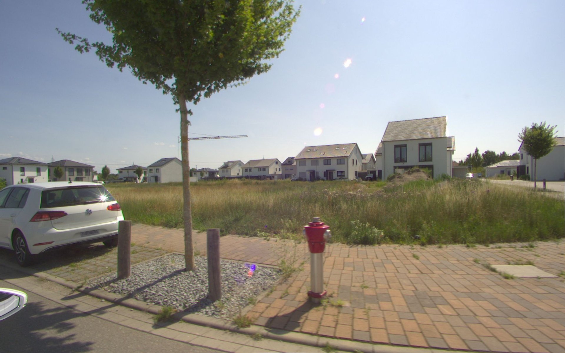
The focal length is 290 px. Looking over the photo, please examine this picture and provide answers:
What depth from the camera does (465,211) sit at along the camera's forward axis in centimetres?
708

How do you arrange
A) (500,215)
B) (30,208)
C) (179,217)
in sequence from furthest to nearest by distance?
1. (179,217)
2. (500,215)
3. (30,208)

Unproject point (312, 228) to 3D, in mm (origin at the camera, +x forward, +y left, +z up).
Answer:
(7248, -737, -1124)

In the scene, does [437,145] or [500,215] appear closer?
[500,215]

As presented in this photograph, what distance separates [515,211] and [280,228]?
5840 millimetres

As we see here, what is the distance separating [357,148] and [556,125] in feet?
171

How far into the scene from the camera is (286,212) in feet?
26.9

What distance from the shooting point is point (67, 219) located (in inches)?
210

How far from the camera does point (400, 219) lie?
23.3 feet

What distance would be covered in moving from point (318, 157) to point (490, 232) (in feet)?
216

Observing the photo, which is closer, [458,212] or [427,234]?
[427,234]

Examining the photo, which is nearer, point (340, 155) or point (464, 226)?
point (464, 226)

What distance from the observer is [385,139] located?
41190 millimetres

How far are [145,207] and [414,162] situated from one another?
3657cm

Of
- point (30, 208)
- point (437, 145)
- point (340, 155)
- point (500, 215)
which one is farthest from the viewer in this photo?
point (340, 155)

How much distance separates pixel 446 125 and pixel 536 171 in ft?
94.2

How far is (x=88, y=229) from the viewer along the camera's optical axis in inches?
218

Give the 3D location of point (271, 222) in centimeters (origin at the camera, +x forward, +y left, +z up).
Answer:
(776, 30, -104)

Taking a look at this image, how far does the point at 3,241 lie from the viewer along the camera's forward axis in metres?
5.69

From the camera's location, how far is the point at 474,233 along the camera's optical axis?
248 inches

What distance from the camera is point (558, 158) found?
171 feet

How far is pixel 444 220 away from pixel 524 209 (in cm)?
229

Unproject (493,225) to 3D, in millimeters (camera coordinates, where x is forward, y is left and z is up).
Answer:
(6427, -4692, -924)
